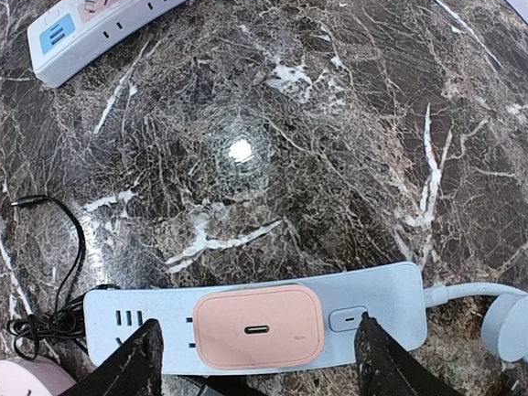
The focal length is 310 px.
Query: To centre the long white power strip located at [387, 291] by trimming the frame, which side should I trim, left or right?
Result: left
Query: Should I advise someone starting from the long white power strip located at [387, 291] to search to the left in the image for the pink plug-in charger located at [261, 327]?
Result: yes
